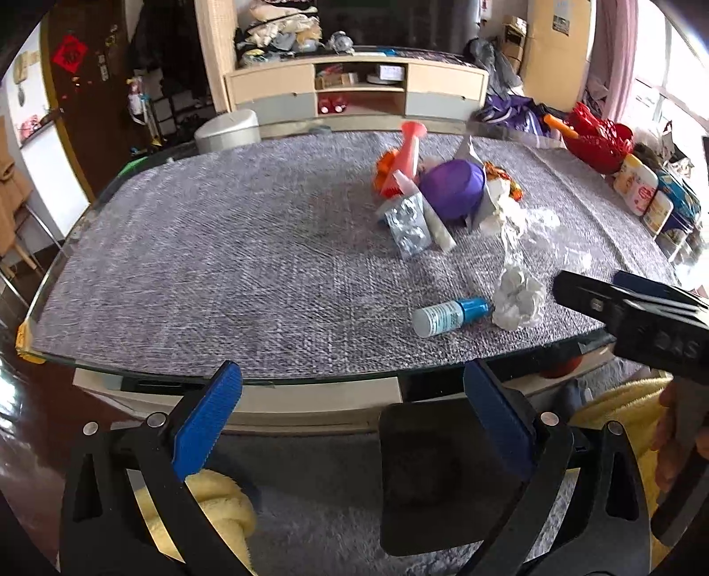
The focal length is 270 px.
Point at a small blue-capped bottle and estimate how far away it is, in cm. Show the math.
Position in the image: (452, 315)
Edge pixels: (448, 301), (455, 330)
Size in the image = √((455 − 448)² + (330 − 301)²) = 30 px
Real size ≈ 2.0 cm
Depth = focal length × real size / size in the image = 270 × 2.0 / 30 = 18.0 cm
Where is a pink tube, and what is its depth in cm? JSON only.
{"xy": [410, 153], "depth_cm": 24.8}
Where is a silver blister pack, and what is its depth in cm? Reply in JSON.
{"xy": [408, 224], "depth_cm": 20.4}
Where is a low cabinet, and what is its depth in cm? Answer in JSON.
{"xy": [355, 89], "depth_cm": 123.0}
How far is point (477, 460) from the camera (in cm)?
24.8
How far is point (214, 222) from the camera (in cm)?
26.5
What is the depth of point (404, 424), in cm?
28.1
